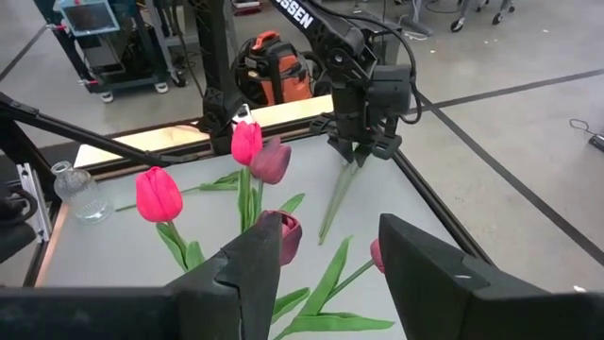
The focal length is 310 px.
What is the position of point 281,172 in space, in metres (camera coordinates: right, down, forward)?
(-0.021, 0.000, 0.295)

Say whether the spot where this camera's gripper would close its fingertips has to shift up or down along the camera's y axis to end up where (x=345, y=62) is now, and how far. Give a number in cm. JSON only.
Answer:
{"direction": "up", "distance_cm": 18.5}

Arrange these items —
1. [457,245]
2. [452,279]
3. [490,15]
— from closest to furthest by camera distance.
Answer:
[452,279], [457,245], [490,15]

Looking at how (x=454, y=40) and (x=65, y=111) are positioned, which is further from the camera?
(x=454, y=40)

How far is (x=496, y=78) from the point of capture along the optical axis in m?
2.634

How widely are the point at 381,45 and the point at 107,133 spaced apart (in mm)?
2086

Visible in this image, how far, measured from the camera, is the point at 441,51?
3036 mm

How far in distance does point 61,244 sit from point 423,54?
3.207 m

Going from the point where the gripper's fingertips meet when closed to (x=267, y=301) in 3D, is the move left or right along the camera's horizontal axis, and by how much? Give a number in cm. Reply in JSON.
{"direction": "left", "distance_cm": 2.0}

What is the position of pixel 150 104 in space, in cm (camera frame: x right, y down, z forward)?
(-122.6, -54.1, 243.1)

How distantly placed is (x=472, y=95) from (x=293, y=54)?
154.6 centimetres

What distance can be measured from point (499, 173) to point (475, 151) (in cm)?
21.3

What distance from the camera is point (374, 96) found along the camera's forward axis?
0.488m

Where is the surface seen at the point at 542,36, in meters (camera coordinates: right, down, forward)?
(2.547, -1.446, 3.222)

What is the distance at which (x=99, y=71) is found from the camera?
244.8 centimetres

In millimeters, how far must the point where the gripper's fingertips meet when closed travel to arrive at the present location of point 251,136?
231

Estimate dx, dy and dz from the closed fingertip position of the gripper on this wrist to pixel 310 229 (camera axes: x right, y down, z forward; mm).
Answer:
(3, 91, 465)

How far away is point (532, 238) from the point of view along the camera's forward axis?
4.954 ft

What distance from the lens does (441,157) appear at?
1951 millimetres

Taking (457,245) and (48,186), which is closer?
(457,245)

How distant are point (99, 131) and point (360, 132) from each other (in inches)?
90.43

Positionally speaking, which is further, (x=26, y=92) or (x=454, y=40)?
(x=454, y=40)

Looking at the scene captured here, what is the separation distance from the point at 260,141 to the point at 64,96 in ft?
9.924

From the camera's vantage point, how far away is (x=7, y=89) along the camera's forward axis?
266.2cm

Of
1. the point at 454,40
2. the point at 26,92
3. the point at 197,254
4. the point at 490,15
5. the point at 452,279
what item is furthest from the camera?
the point at 490,15

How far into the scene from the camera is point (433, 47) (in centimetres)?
311.0

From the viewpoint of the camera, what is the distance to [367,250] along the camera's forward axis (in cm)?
54.0
